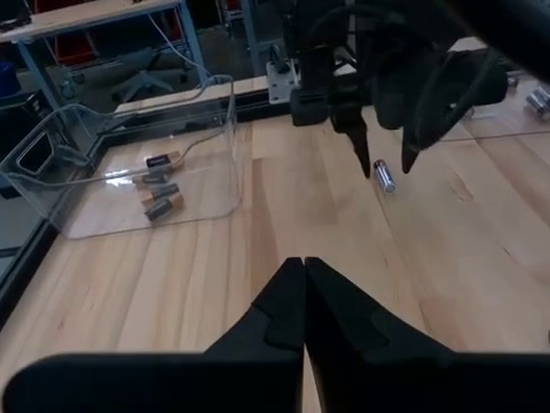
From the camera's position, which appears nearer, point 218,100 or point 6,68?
point 218,100

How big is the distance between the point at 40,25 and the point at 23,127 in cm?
94.2

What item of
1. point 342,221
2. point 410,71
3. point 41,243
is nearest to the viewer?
point 410,71

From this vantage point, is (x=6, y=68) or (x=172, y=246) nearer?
(x=172, y=246)

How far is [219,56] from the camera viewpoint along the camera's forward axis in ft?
10.443

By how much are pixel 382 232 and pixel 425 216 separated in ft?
0.159

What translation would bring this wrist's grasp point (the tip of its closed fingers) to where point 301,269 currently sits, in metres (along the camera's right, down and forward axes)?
(-0.001, -0.004, -0.015)

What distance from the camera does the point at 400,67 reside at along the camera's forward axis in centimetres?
28.6

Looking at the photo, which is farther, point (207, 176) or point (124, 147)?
point (124, 147)

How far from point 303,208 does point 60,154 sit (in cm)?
34.0

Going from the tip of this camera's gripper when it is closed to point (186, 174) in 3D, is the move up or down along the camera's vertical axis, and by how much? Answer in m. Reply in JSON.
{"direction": "up", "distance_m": 0.053}

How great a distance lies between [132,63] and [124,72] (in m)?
0.115

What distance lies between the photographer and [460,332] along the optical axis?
274 millimetres

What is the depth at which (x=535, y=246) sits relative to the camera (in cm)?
32.2

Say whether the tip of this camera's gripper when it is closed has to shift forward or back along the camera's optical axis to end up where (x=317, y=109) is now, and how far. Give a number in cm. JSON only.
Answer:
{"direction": "forward", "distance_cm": 21.9}

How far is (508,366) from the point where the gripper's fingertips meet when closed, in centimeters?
7.7

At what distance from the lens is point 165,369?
0.034 meters

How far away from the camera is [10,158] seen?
39.5 cm

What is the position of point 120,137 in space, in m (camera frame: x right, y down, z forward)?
(-0.256, -0.115, 0.610)

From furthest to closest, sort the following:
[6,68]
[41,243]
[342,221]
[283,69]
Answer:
[6,68]
[283,69]
[41,243]
[342,221]

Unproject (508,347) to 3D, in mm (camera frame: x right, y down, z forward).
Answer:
(163, 98, 260)

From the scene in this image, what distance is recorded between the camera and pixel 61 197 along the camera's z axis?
15.84 inches

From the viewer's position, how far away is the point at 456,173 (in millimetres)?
414

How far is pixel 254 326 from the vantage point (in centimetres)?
6.5

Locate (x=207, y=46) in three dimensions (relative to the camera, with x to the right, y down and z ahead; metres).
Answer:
(-0.626, -1.490, 3.444)

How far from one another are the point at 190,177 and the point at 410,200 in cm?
23.5

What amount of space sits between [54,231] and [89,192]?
0.095 m
